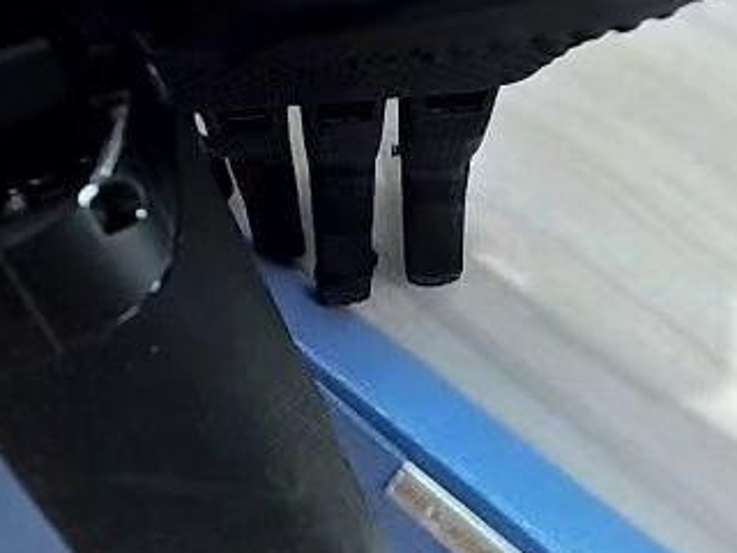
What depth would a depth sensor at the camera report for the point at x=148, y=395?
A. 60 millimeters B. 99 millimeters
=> A
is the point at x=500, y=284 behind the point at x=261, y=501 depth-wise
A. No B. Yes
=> B
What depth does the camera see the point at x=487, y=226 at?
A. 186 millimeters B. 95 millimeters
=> A
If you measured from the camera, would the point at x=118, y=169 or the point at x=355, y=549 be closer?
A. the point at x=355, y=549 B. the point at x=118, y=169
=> B
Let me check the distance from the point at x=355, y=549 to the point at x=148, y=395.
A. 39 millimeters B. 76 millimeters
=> A
